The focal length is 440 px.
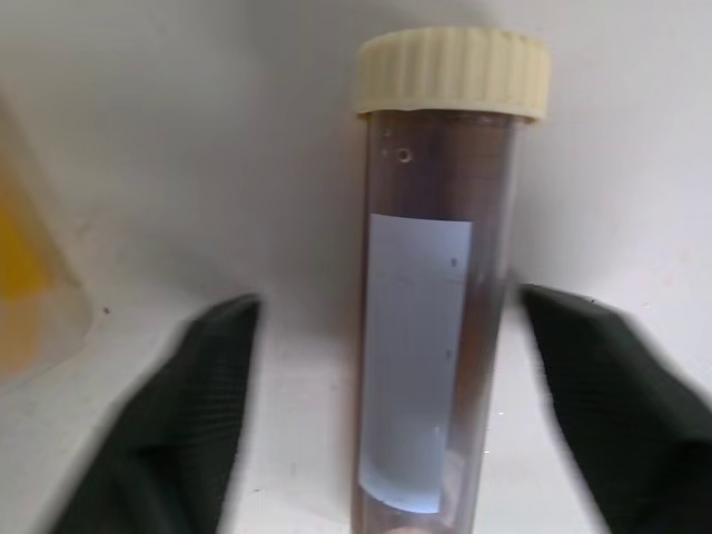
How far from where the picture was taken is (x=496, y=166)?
0.077 metres

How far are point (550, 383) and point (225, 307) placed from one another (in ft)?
0.222

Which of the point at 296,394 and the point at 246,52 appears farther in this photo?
the point at 296,394

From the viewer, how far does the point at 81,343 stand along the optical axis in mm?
108

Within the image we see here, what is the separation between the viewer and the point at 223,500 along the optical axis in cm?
7.7

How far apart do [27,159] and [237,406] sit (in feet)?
0.232

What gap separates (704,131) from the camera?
0.305 ft

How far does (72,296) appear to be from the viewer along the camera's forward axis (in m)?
0.104

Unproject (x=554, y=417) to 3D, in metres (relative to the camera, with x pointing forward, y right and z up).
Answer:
(0.090, 0.042, -0.031)

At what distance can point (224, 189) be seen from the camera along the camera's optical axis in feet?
0.313

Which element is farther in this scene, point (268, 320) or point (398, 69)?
point (268, 320)

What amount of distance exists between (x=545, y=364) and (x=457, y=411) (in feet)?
0.074

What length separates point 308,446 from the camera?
0.384ft

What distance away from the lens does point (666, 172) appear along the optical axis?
95mm

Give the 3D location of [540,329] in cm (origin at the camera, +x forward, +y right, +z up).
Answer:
(9.2, 4.0, -1.3)

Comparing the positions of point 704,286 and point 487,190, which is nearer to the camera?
point 487,190

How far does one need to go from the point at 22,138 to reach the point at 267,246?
0.057 meters

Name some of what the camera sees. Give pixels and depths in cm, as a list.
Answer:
- brown tube [428, 334]: 8.3 cm
